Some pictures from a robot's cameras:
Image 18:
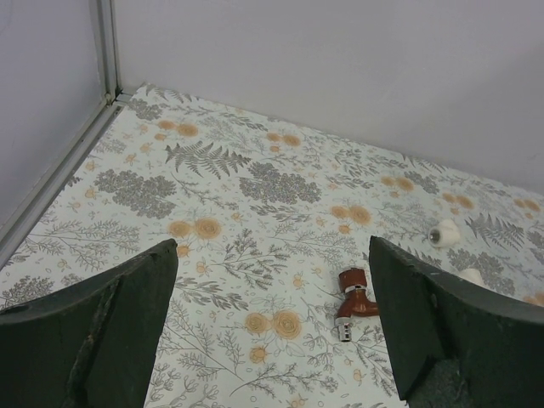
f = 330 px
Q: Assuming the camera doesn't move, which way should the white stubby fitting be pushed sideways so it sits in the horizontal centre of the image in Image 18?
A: Left.
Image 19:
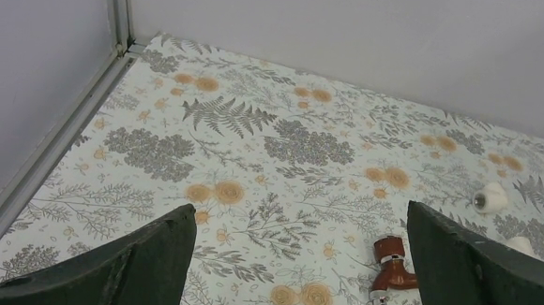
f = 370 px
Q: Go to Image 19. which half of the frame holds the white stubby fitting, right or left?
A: Right.
